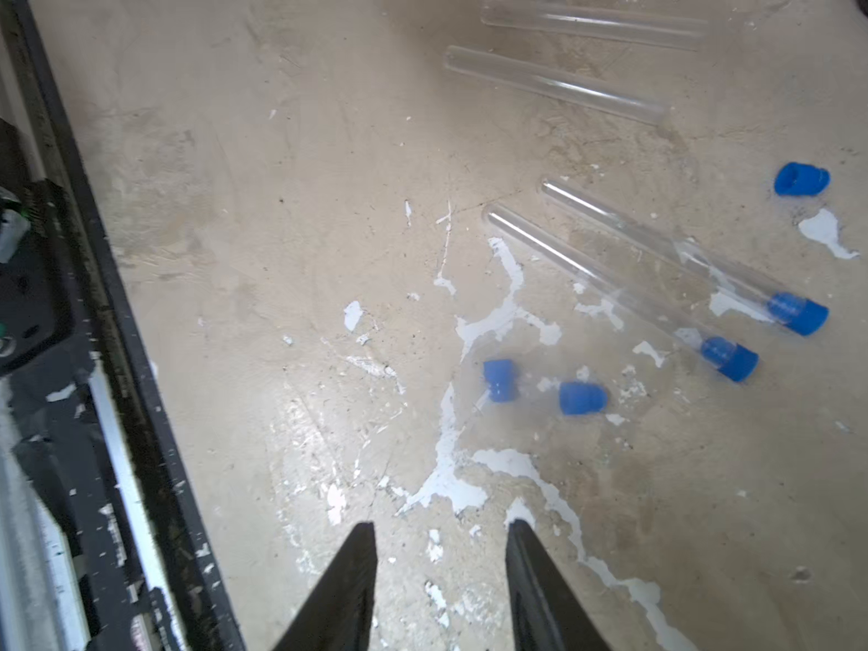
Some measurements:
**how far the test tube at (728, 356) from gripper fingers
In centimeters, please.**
17.7 centimeters.

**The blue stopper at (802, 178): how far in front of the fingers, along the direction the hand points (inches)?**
The blue stopper at (802, 178): 6.2 inches.

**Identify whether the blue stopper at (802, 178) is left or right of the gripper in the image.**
My answer: right.

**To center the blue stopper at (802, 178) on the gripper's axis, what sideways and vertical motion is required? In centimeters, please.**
Shift 19.8 centimeters to the right and 6.7 centimeters up.

